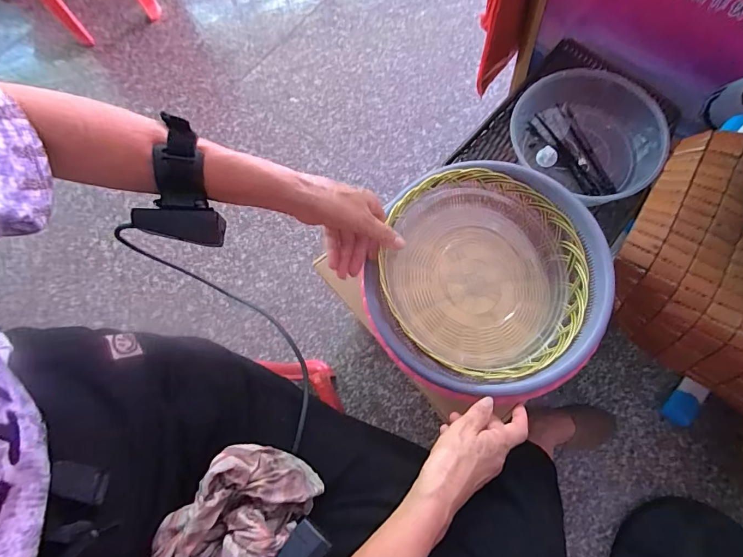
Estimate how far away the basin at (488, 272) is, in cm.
49.9
